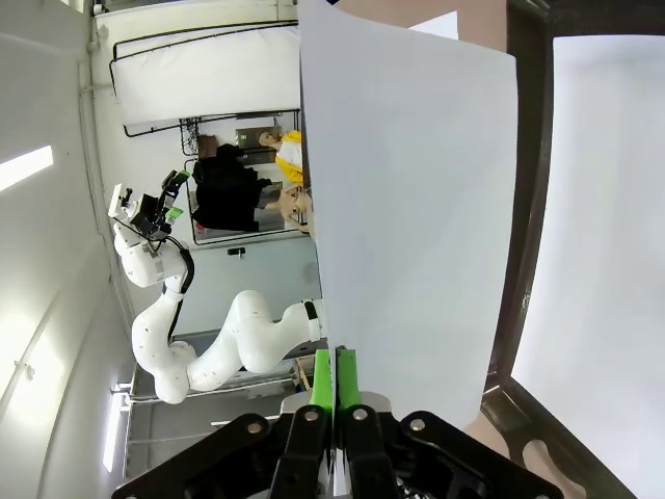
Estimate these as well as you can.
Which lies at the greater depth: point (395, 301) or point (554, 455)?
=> point (554, 455)
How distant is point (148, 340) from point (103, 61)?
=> 408.2 centimeters
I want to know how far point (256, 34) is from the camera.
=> 333.5 centimeters
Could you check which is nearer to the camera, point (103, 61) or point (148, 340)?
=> point (148, 340)
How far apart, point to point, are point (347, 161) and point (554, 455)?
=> 31.0 centimeters
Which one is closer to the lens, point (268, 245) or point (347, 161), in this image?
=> point (347, 161)
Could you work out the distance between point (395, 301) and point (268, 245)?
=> 476.9 centimeters
